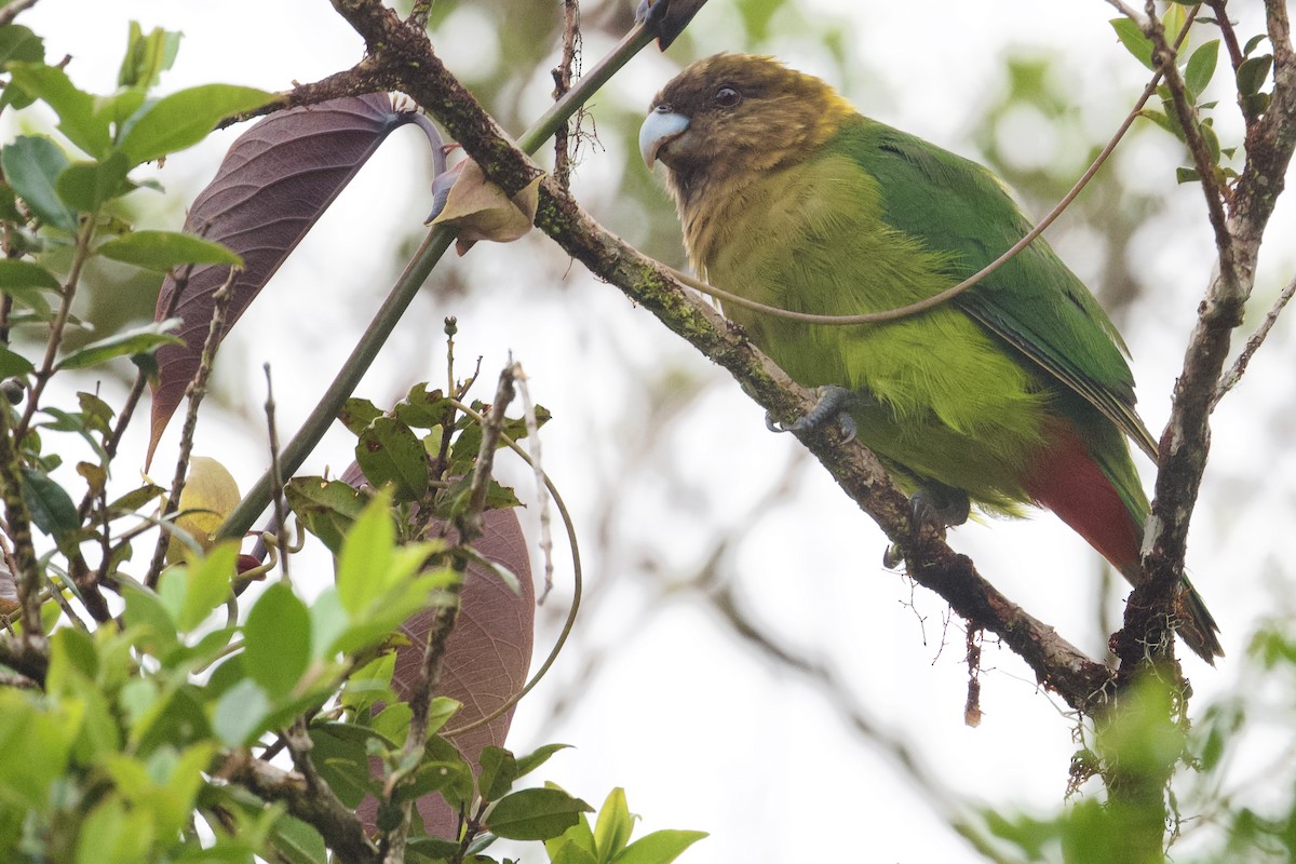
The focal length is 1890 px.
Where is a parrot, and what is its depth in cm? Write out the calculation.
Pixel: (903, 245)
Endpoints: (675, 79), (1219, 649)
Size in the image = √((1219 - 675)² + (649 - 79)²) = 788 px
Physical size ≈ 23.0 cm
Depth = focal length · physical size / size in the image = 1890 · 23.0 / 788 = 55.2 cm
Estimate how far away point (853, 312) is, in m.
0.530
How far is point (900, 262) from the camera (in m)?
0.543
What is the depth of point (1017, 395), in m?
0.544
